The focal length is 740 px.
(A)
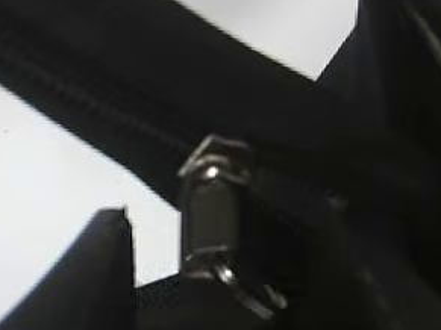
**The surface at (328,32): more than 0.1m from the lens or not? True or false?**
true

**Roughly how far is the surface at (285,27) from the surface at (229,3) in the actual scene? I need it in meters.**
0.03

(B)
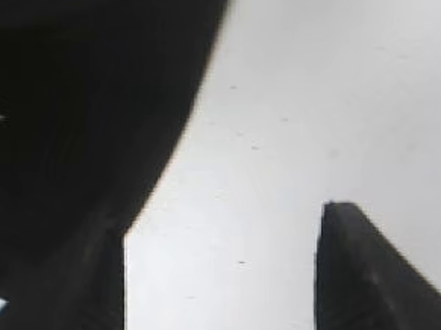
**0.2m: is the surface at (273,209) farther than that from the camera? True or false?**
true

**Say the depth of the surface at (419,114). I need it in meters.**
0.33

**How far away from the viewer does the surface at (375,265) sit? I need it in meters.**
0.10

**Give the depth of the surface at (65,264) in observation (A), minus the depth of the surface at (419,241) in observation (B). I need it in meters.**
-0.25

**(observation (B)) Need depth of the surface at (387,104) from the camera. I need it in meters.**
0.33

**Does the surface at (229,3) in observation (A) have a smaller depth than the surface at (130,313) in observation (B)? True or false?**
true

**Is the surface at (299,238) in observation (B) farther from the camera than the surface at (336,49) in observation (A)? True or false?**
true

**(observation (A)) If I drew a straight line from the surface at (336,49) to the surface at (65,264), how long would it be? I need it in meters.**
0.22

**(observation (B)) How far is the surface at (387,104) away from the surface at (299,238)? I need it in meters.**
0.07

